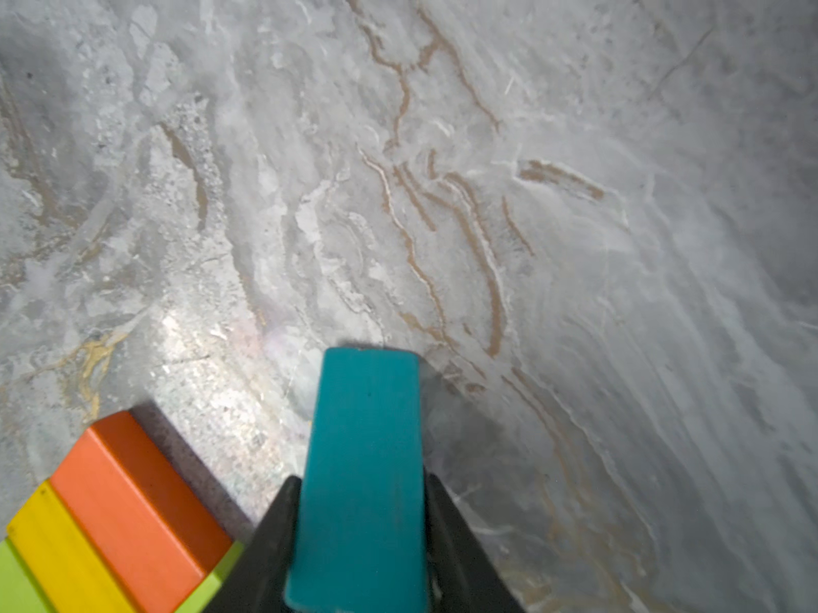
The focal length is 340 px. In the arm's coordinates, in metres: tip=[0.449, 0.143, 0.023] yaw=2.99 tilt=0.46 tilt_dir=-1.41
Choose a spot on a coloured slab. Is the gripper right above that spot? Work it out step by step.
Coloured slab: at (360, 545)
Where the gripper would land: (366, 495)
Offset right in the picture ≈ 0.003 m
Offset up in the picture ≈ 0.003 m
Picture right, in the arm's axes = (cos(yaw), sin(yaw)) = (cos(2.99), sin(2.99)) = (-0.989, 0.151)
Picture up, in the arm's axes = (-sin(yaw), cos(yaw)) = (-0.151, -0.989)
Move = offset right * picture right + offset up * picture up = 0.003 * (-0.989, 0.151) + 0.003 * (-0.151, -0.989) = (-0.003, -0.003) m
New position = tip + move = (0.449, 0.143) + (-0.003, -0.003) = (0.446, 0.140) m
Distance to move = sqrt((-0.003)^2 + (-0.003)^2) = 0.004 m
Lined up (within 0.02 m)? 0.004 < 0.02, so yes
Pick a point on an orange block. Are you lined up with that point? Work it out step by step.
Orange block: at (162, 543)
Where the gripper would land: (366, 495)
Offset right in the picture ≈ -0.065 m
Offset up in the picture ≈ -0.021 m
Picture right, in the arm's axes = (cos(yaw), sin(yaw)) = (cos(2.99), sin(2.99)) = (-0.989, 0.151)
Picture up, in the arm's axes = (-sin(yaw), cos(yaw)) = (-0.151, -0.989)
Move = offset right * picture right + offset up * picture up = -0.065 * (-0.989, 0.151) + (-0.021) * (-0.151, -0.989) = (0.067, 0.011) m
New position = tip + move = (0.449, 0.143) + (0.067, 0.011) = (0.516, 0.154) m
Distance to move = sqrt(0.067^2 + 0.011^2) = 0.068 m
Lined up (within 0.02 m)? 0.068 >= 0.02, so no
